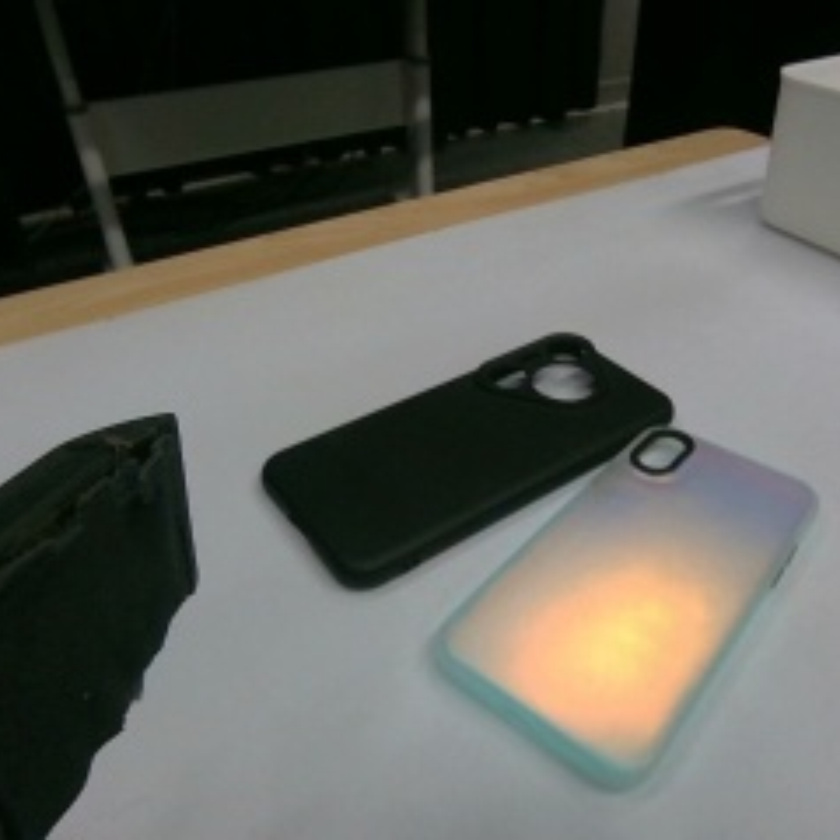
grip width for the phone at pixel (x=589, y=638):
71mm
